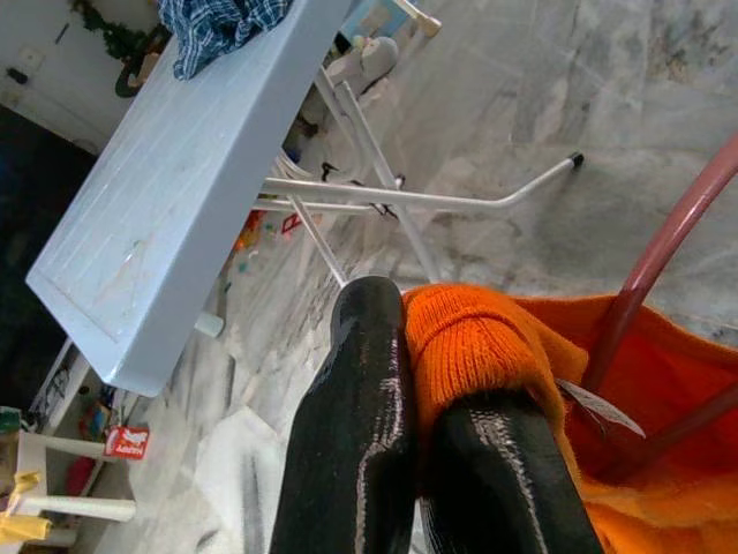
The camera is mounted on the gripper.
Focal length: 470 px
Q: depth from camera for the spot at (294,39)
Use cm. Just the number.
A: 45.3
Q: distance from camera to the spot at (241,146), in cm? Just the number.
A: 42.7
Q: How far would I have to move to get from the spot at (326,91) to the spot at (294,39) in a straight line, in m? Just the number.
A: 0.334
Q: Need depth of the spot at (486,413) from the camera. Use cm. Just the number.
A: 5.7
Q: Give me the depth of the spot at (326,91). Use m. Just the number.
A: 0.778
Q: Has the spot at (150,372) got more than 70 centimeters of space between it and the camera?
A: no
